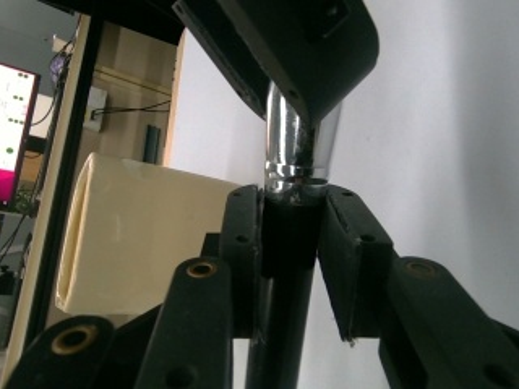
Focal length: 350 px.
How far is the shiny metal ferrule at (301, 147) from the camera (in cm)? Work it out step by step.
Physical size ≈ 1.5 cm
Edges: (266, 141), (330, 153)
Size in the image = √((330 - 266)² + (153 - 141)²) = 65 px
Depth = focal length × physical size / size in the image = 350 × 1.5 / 65 = 8.1 cm
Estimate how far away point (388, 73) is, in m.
0.167
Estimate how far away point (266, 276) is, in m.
0.090
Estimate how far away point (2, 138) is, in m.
1.489
